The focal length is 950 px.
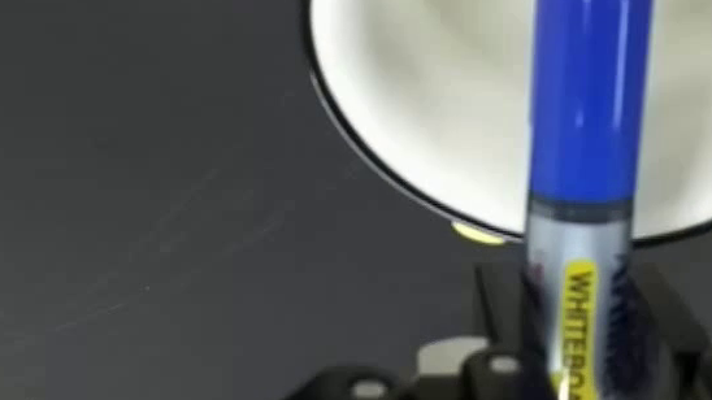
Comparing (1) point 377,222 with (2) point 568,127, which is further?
(1) point 377,222

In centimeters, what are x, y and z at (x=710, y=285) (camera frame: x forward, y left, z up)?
(31.9, -12.1, -2.9)

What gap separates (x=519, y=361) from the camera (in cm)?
12.6

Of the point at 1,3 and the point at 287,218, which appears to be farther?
the point at 287,218

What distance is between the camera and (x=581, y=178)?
14.6 centimetres

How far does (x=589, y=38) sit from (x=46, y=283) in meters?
0.345

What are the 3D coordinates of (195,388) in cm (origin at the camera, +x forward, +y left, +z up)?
(47.2, 7.8, -9.3)

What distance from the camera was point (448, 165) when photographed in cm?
19.5

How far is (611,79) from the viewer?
5.53 inches

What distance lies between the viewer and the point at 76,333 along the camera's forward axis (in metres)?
0.460

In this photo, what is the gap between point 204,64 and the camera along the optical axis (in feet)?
1.003

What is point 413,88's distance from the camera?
7.54 inches

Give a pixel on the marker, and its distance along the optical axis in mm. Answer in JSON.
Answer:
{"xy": [593, 87], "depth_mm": 141}

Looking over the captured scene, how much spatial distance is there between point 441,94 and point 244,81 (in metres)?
0.123

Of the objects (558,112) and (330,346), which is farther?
(330,346)

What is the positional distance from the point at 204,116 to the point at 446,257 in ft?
0.325

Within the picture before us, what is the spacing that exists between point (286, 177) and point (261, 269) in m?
0.059

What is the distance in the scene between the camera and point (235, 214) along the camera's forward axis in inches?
14.11
